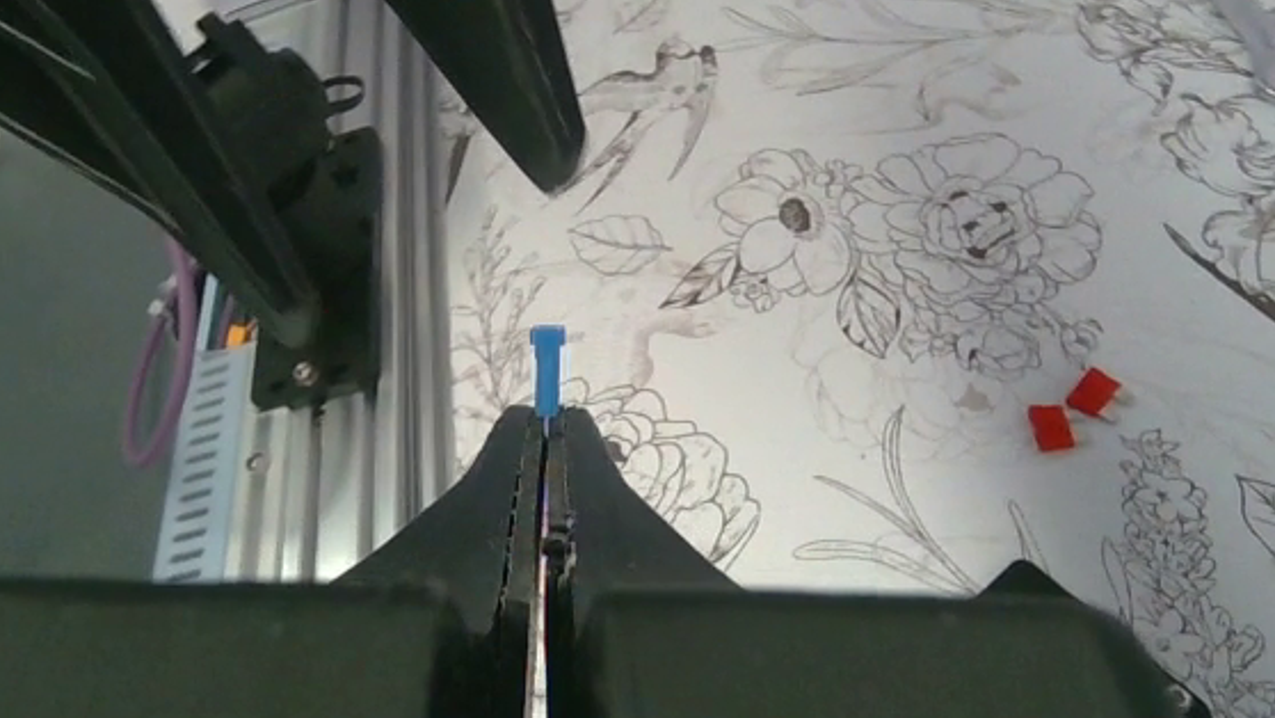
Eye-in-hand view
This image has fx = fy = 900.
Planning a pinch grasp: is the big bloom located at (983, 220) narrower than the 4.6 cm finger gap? no
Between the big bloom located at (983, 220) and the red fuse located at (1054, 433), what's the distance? 11 cm
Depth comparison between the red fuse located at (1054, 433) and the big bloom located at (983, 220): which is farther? the big bloom
